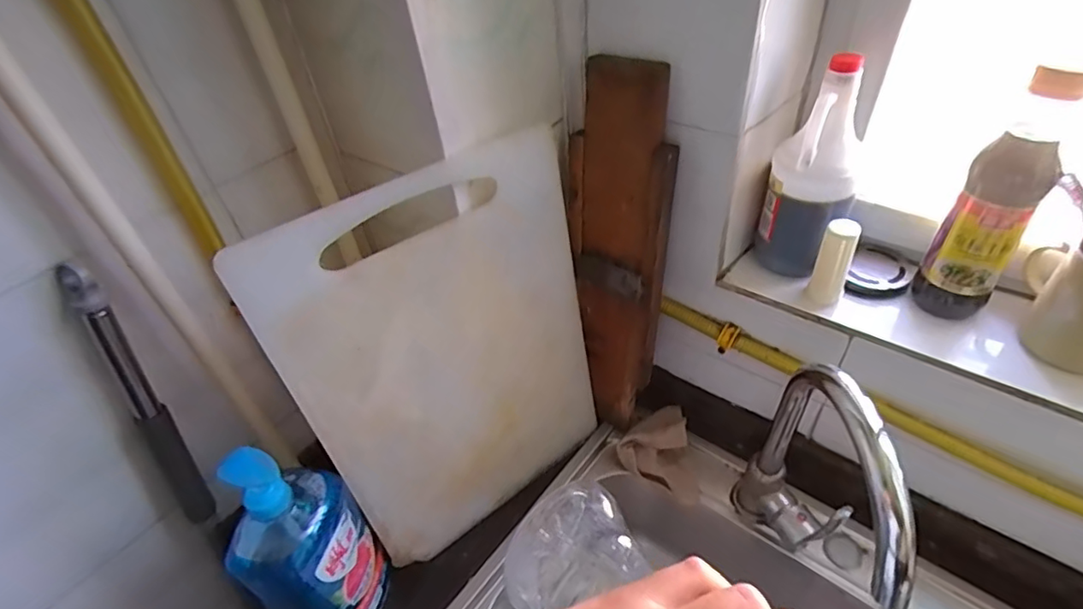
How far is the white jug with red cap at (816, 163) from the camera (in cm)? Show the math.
Opposite edges: (840, 53), (790, 277)
Real size ≈ 23.8 cm
Apparent size = √((840 − 790)² + (277 − 53)²) = 230 px
Focal length ≈ 550 px
Depth = focal length × real size / apparent size = 550 × 23.8 / 230 = 56.9 cm
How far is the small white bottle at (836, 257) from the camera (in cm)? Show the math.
Opposite edges: (848, 218), (818, 306)
Real size ≈ 9.5 cm
Apparent size = √((848 − 818)² + (306 − 218)²) = 93 px
Depth = focal length × real size / apparent size = 550 × 9.5 / 93 = 56.2 cm
